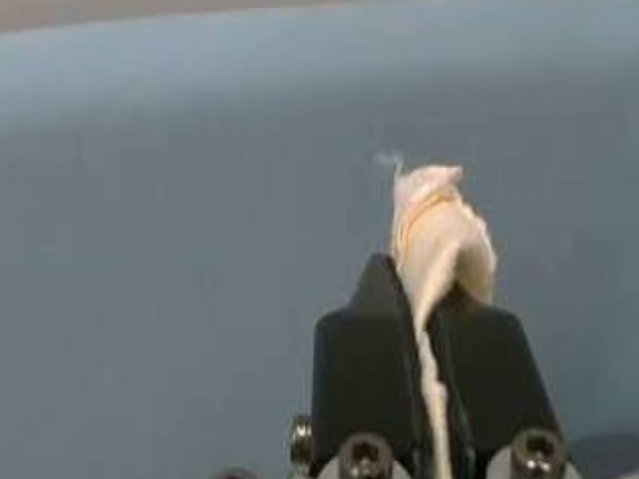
Along the camera's viewing axis, the spot at pixel (603, 397) is 29 inches out.
The Euclidean distance from the spot at pixel (286, 312) to the spot at pixel (49, 237) measures 7 inches.
In terms of distance to the camera, between the spot at pixel (441, 302) and the spot at pixel (504, 65) the larger belongs to the spot at pixel (504, 65).
The image puts the spot at pixel (142, 473) at a depth of 21 inches.
Seen from the camera, of the spot at pixel (49, 237) and the spot at pixel (492, 65) the further one is the spot at pixel (492, 65).
The estimated depth of the spot at pixel (286, 312) from the camera is 21 inches.
The vector from the spot at pixel (492, 65) to the spot at pixel (441, 302) has a length of 19 inches.
